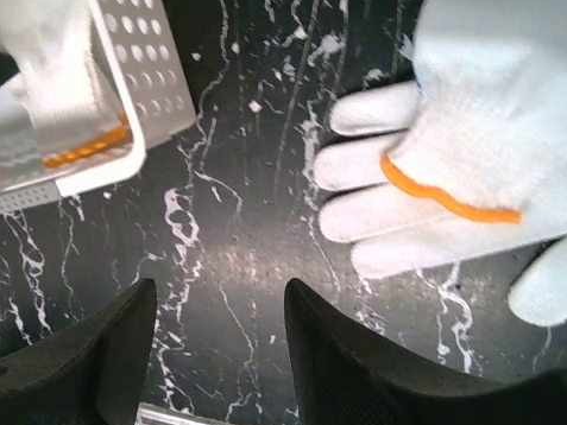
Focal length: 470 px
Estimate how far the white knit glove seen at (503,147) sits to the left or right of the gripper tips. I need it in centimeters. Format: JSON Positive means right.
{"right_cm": 13.8}

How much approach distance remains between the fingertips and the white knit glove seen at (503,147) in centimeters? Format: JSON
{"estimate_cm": 9.7}

